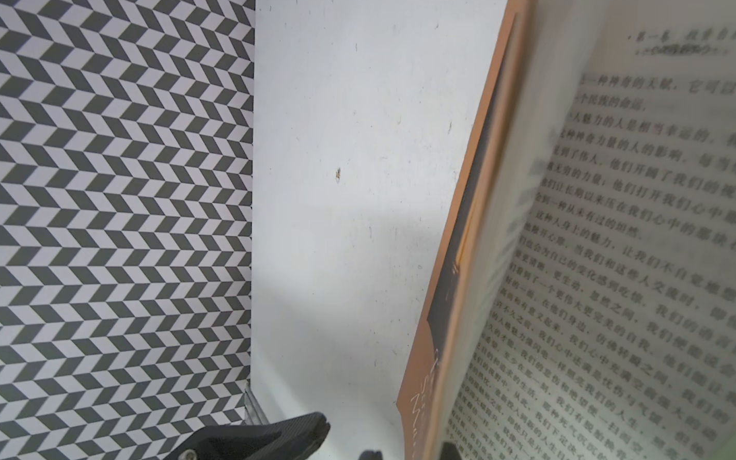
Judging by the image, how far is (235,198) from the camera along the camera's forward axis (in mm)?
604

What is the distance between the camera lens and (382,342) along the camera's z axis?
9.82 inches

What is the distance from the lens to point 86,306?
20.07 inches

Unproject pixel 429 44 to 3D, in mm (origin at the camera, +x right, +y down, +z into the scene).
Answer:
(37, -101, 212)

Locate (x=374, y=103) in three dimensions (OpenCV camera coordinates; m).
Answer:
(0.005, -0.085, 0.261)

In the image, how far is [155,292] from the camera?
0.558m

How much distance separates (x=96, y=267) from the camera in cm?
51.1

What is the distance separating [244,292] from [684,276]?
0.630m

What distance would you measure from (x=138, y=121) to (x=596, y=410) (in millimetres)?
610

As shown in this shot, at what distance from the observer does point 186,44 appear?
536mm

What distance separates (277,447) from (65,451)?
61.3 cm

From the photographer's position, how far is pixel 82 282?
50.3cm

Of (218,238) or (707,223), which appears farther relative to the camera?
(218,238)

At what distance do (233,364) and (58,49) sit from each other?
1.667ft

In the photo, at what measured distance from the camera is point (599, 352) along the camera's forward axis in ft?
0.407

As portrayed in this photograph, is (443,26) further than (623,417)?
Yes

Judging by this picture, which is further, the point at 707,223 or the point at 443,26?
the point at 443,26

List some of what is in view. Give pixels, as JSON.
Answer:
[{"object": "cover", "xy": [462, 260]}]
